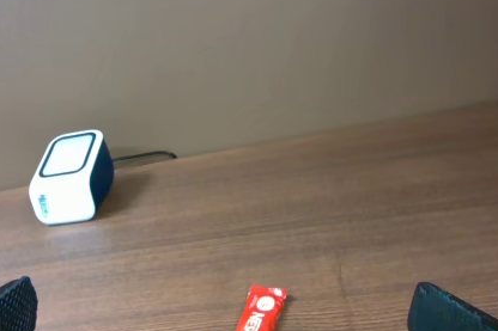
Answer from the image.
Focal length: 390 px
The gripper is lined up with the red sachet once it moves 3 cm right and 17 cm down.
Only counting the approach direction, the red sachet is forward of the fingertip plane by 17 cm.
